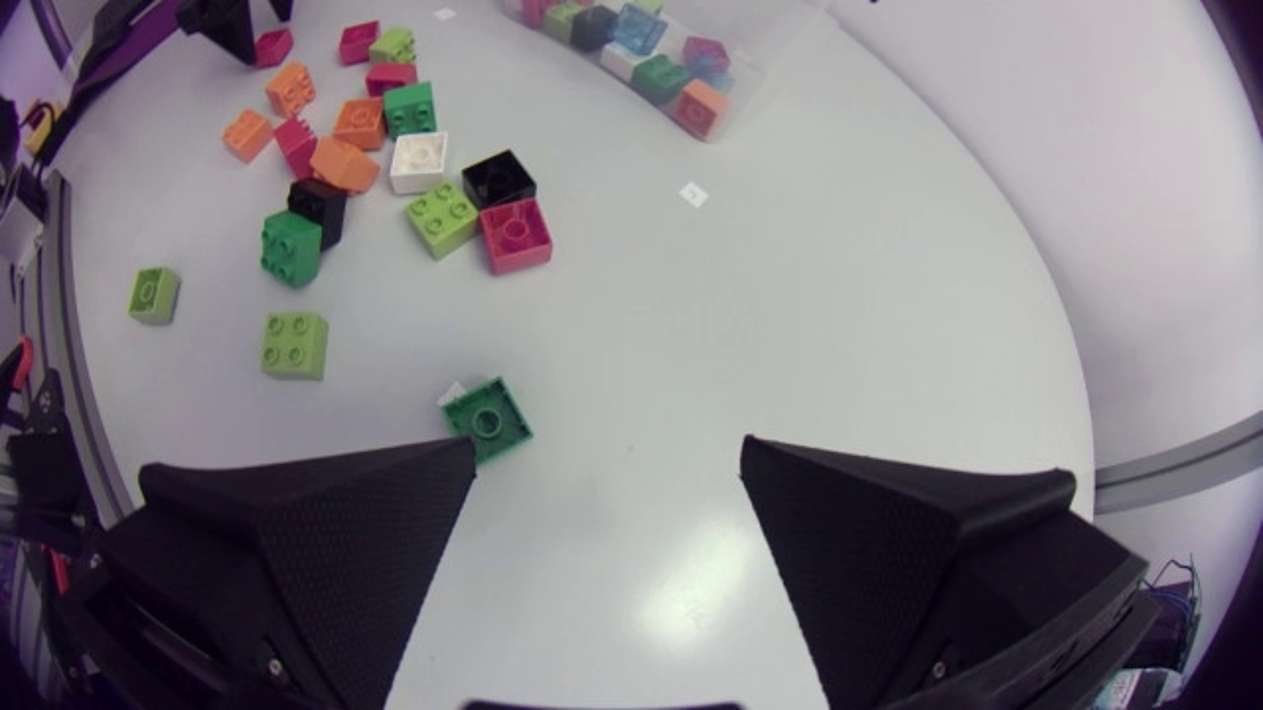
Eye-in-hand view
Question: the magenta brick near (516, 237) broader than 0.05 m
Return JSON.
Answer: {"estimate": false}

